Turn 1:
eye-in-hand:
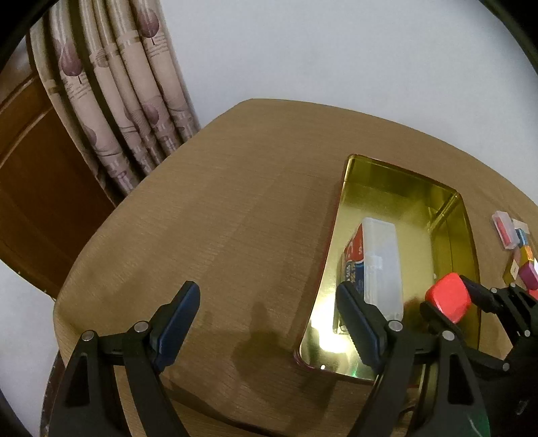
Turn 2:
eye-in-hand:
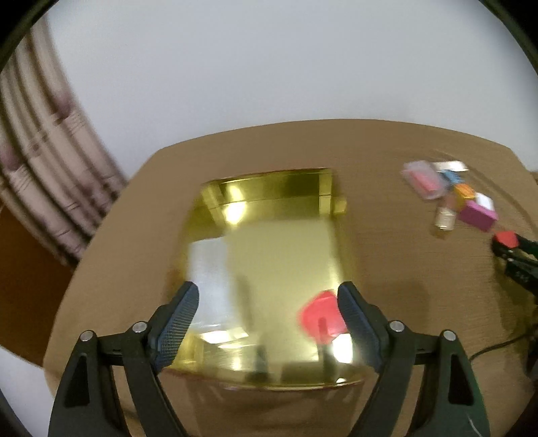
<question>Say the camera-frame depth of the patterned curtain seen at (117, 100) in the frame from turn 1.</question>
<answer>42.7 cm</answer>
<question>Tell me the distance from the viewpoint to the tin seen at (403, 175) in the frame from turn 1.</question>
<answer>21.9 cm</answer>
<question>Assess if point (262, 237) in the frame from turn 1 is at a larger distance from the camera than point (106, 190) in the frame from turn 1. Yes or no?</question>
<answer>No</answer>
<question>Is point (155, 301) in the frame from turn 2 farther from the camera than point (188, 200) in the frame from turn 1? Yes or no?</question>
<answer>No</answer>
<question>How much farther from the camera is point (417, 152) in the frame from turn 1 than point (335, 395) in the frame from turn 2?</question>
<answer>17.0 cm</answer>
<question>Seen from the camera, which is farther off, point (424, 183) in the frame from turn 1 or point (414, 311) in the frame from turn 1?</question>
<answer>Point (424, 183) in the frame from turn 1</answer>
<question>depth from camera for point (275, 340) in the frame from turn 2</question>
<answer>17.5 cm</answer>
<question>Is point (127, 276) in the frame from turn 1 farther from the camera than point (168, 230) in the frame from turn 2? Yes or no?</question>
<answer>No</answer>
